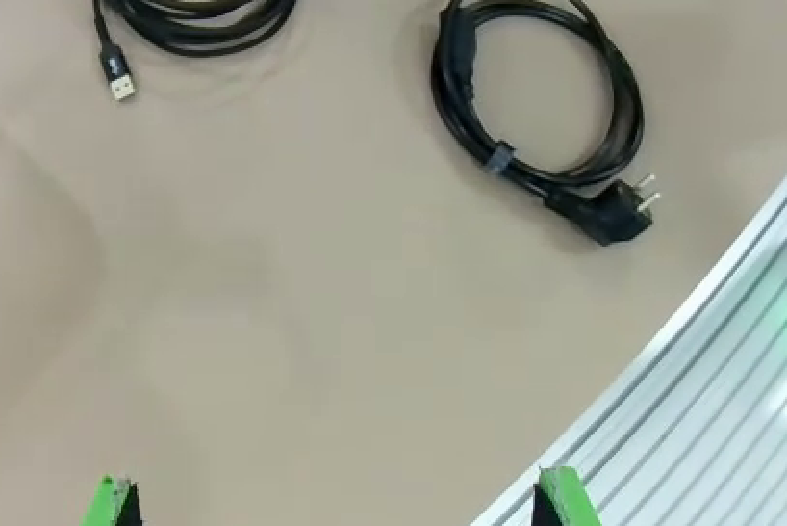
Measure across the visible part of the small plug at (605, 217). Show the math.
Physical span: about 3.4 cm
Edges: (600, 190), (610, 243)
Apparent span = sqrt((610 - 600)^2 + (243 - 190)^2) = 54 px
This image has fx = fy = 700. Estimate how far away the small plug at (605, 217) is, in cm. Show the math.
Distance = focal length * physical span / apparent span = 700 * 3.4 / 54 = 44.1 cm
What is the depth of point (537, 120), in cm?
43.8
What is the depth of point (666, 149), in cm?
45.3
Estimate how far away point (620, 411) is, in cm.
58.9
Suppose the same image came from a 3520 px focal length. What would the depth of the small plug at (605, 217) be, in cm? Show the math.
Distance = focal length * physical span / apparent span = 3520 * 3.4 / 54 = 221.6 cm
